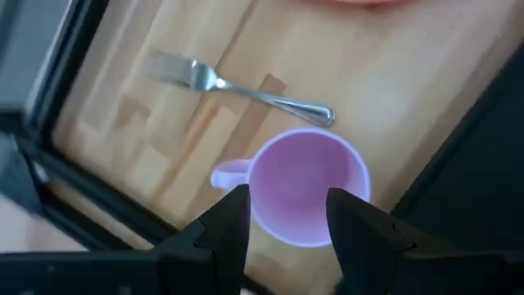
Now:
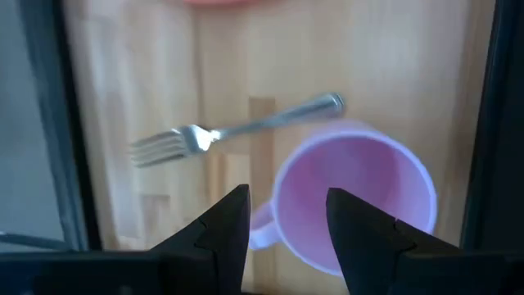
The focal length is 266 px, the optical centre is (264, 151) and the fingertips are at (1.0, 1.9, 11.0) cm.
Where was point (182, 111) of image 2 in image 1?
[208, 49]
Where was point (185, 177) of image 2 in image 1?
[176, 104]
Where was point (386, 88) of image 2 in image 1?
[369, 125]
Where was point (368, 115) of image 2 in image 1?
[348, 135]
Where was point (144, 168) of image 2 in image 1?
[143, 75]
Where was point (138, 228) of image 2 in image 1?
[105, 122]
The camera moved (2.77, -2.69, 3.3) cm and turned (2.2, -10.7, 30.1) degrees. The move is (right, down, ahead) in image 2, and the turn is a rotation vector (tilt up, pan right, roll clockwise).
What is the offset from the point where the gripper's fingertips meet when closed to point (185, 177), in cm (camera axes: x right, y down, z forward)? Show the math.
Match in image 1: (176, 104)
Lens distortion: small
With the camera's turn undone = (176, 104) rotated by (-2.2, 10.7, -30.1) degrees = (218, 151)
Disparity in x = 218 - 185 = 33 px
Pixels from centre = 218 - 264 = -46 px
Depth = (focal length * move right - pixels from centre * move ahead) / disparity = (266 * 2.77 - (-46) * 3.3) / 33 = (736.82 - (-151.8)) / 33 = 888.62 / 33 = 26.9 cm
Right of the camera = (x - centre x) * depth / focal length = (185 - 264) * 26.9 / 266 = -8.0 cm
Down from the camera = (y - centre y) * depth / focal length = (177 - 151) * 26.9 / 266 = 2.6 cm
Offset = (right, down, depth) - fingertips = (-8.0, 2.6, 26.9) - (1.0, 1.9, 11.0) = (-9.0, 0.7, 15.9) cm
Between the fingers? no
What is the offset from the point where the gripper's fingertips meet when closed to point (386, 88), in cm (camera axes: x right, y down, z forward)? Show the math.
Match in image 1: (369, 125)
Lens distortion: small, but the shift is too small to rely on once the turn is undone
Estimated depth ≈ 21.5 cm
Right of the camera = (x - centre x) * depth / focal length = (386 - 264) * 21.5 / 266 = 9.9 cm
Down from the camera = (y - centre y) * depth / focal length = (88 - 151) * 21.5 / 266 = -5.1 cm
Offset = (right, down, depth) - fingertips = (9.9, -5.1, 21.5) - (1.0, 1.9, 11.0) = (8.9, -7.0, 10.5) cm
Between the fingers? no
